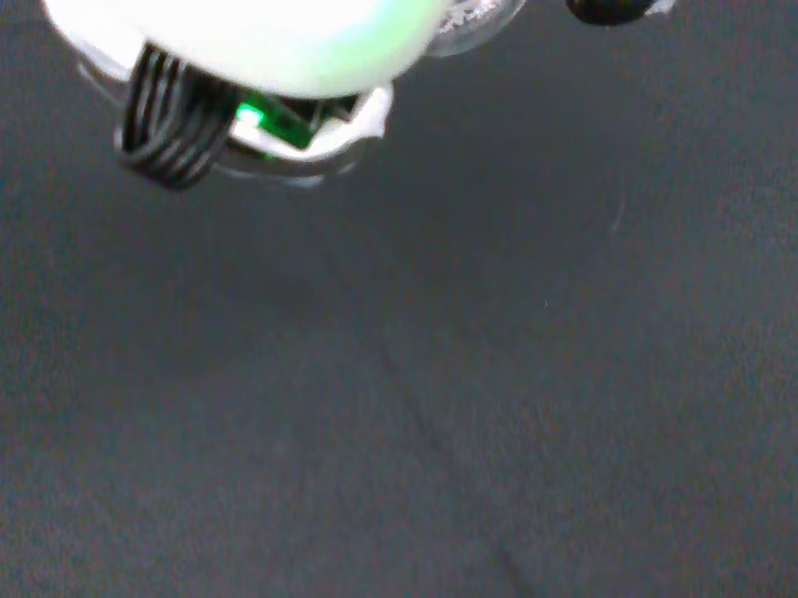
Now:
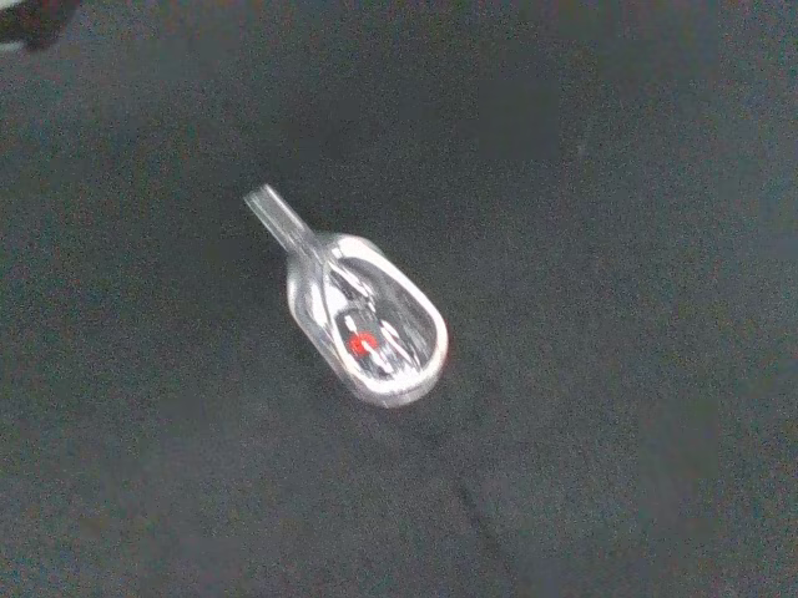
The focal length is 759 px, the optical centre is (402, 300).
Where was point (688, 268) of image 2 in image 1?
[725, 332]
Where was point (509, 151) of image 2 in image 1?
[537, 198]
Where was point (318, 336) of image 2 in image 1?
moved
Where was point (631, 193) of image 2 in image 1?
[662, 253]
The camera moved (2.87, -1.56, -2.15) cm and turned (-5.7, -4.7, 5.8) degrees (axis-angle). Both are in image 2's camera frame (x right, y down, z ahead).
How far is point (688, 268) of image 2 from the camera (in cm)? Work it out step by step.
In image 1: (725, 332)
Lens distortion: small
Without the rotation = (725, 332) rotated by (5.7, 4.7, -5.8) degrees = (800, 219)
Shift in x = 800 - 688 = 112 px
Pixels from centre = 800 - 402 = 398 px
Depth = (focal length * move right - pixels from centre * move ahead) / shift = (759 * 2.87 - 398 * (-2.15)) / 112 = (2178.33 - (-855.7)) / 112 = 3034.03 / 112 = 27.1 cm
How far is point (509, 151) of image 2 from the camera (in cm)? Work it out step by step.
In image 1: (537, 198)
Lens distortion: small
Without the rotation = (537, 198) rotated by (5.7, 4.7, -5.8) degrees = (590, 100)
Shift in x = 590 - 509 = 81 px
Pixels from centre = 590 - 402 = 188 px
Depth = (focal length * move right - pixels from centre * move ahead) / shift = (759 * 2.87 - 188 * (-2.15)) / 81 = (2178.33 - (-404.2)) / 81 = 2582.53 / 81 = 31.9 cm
